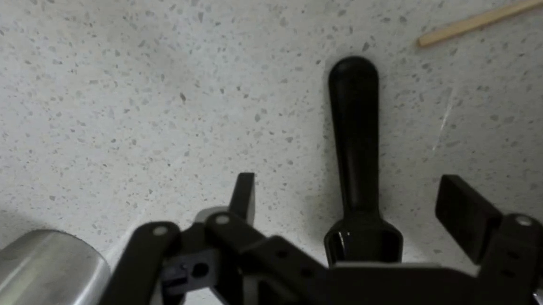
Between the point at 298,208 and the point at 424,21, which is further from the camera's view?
the point at 298,208

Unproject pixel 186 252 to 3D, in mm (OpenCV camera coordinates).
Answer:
(-27, 32, 111)

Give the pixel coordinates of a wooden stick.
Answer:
(496, 16)

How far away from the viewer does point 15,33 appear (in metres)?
0.186

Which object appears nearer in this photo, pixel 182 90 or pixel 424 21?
pixel 424 21

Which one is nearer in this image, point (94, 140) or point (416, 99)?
point (416, 99)

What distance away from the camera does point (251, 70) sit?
0.587 ft

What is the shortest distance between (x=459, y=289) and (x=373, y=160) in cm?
10.3

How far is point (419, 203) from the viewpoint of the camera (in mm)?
208

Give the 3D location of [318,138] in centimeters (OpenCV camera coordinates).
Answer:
(2.6, -0.8, 19.4)

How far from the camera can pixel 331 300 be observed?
0.238 ft

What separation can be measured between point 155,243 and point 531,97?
182 millimetres

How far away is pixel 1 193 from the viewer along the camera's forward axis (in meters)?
0.248

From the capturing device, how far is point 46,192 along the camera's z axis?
0.795ft

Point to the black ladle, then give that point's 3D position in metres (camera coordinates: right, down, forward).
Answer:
(357, 137), at (0.044, -0.008, 0.177)

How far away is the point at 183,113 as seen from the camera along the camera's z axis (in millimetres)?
197

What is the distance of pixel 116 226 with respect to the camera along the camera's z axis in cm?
25.1

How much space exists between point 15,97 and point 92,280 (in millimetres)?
137

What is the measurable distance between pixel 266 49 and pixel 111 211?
0.525ft
